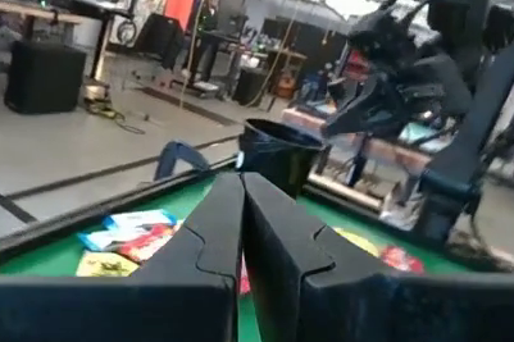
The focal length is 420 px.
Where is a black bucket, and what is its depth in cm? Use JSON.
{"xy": [278, 154], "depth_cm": 64.6}
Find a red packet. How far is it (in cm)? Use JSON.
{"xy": [136, 250], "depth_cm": 43.0}
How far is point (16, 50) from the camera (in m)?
3.451
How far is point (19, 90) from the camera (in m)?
3.478
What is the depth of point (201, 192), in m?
0.657
